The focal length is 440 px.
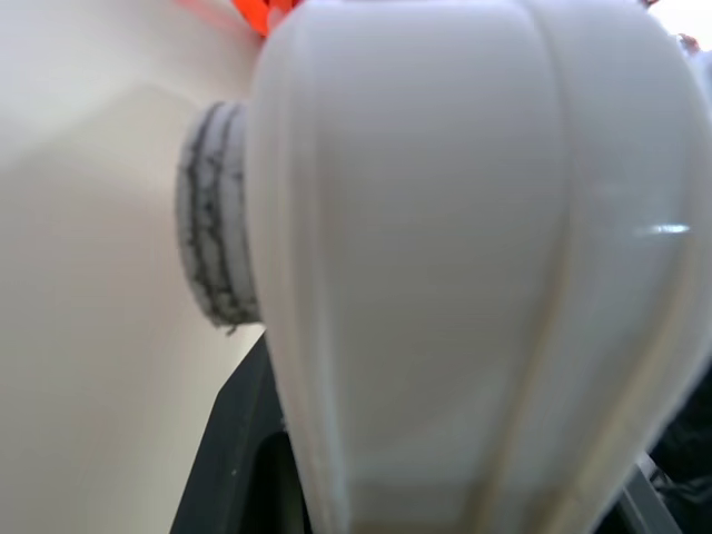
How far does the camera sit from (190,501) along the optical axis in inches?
2.19

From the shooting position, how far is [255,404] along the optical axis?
65mm

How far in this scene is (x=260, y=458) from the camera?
0.060 metres

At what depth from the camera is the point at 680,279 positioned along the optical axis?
0.187ft

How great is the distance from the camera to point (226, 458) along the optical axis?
5.9 centimetres

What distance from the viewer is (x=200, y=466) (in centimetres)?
5.9

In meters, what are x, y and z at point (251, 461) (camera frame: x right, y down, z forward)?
(-0.014, 0.026, 0.059)

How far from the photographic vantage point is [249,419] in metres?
0.063

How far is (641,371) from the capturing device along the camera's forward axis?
6.1 centimetres

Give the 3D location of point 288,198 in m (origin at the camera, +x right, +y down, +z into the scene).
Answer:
(-0.008, -0.009, 0.053)

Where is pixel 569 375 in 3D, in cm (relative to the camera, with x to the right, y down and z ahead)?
(2.9, 1.5, 6.0)

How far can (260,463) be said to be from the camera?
6.0 cm
